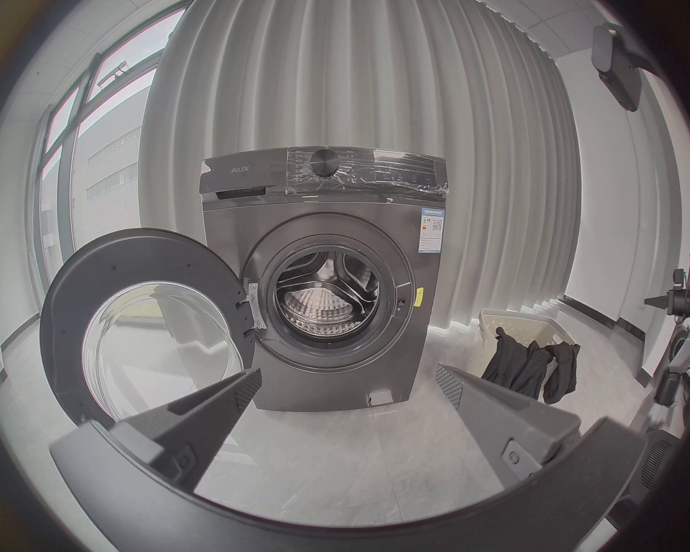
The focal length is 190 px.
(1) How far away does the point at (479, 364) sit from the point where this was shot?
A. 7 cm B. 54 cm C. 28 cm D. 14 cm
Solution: B.
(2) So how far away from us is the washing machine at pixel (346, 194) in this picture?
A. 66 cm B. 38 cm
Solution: B.
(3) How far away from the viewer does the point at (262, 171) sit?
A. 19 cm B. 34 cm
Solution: B.
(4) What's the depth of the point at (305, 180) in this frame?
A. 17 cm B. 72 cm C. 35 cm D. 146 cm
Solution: C.
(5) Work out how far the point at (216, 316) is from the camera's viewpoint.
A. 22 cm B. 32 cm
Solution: B.
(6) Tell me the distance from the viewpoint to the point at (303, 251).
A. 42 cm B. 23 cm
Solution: A.
